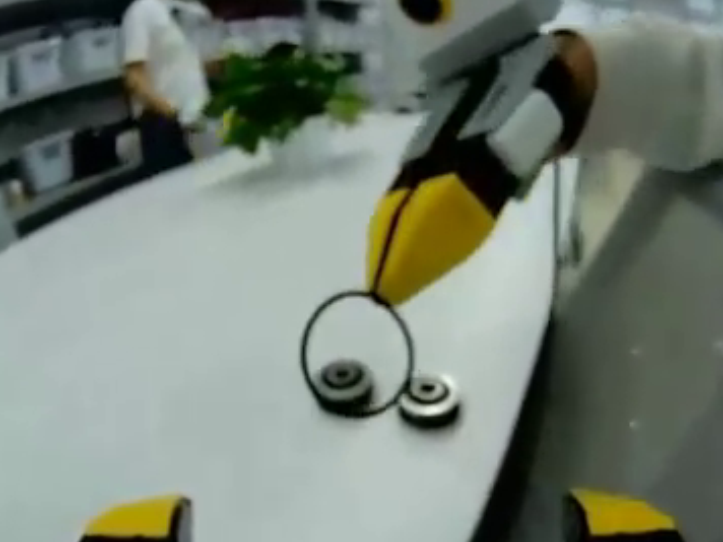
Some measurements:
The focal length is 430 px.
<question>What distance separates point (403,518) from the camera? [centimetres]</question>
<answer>21.2 centimetres.</answer>
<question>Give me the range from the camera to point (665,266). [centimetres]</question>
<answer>I'd say 23.1 centimetres.</answer>
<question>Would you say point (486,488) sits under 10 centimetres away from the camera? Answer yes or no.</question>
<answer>no</answer>
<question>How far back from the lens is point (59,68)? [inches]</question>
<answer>I'd estimate 65.8 inches.</answer>
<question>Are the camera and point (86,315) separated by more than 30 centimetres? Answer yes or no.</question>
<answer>yes</answer>
